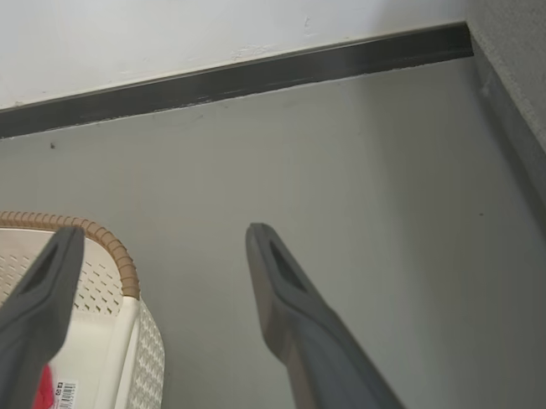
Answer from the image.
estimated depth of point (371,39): 49 cm
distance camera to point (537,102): 31 cm
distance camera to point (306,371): 7 cm
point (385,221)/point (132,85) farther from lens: point (132,85)
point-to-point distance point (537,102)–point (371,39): 22 cm
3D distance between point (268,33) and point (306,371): 46 cm
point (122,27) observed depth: 45 cm
